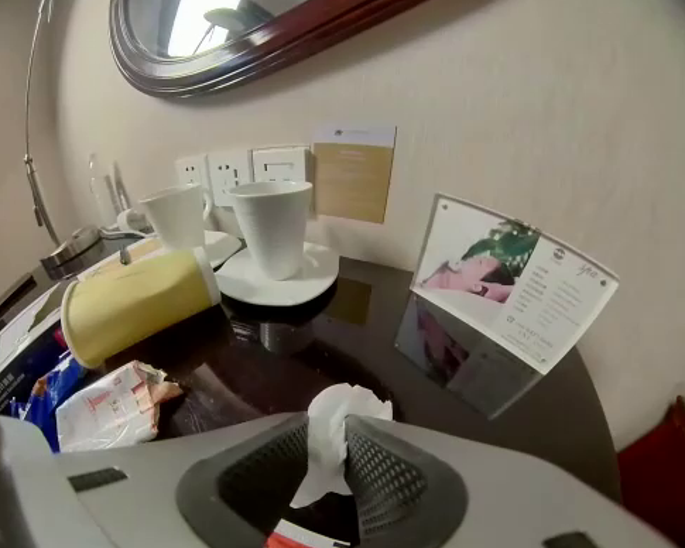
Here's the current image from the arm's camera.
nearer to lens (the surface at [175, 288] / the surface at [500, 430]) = the surface at [500, 430]
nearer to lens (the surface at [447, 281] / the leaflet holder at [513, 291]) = the leaflet holder at [513, 291]
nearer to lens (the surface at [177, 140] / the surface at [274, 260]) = the surface at [274, 260]
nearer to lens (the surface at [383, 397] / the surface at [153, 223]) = the surface at [383, 397]
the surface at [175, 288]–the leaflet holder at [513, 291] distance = 29.4 cm
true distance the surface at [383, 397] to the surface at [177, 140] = 50.4 cm
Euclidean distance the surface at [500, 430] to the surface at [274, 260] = 24.8 cm
